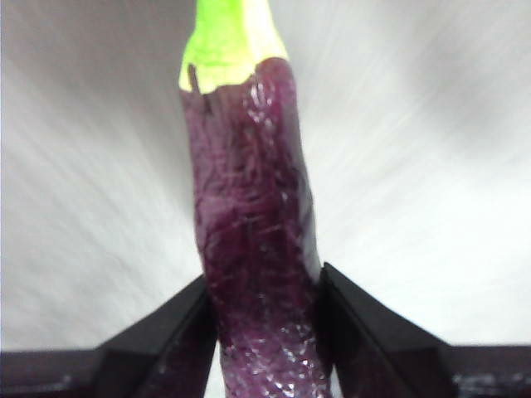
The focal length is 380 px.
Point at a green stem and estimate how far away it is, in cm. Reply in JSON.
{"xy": [228, 37], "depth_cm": 8.2}
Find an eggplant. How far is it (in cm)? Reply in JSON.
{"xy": [253, 240], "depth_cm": 9.1}
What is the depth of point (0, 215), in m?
0.22
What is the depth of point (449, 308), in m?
0.26
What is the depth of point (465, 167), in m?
0.25
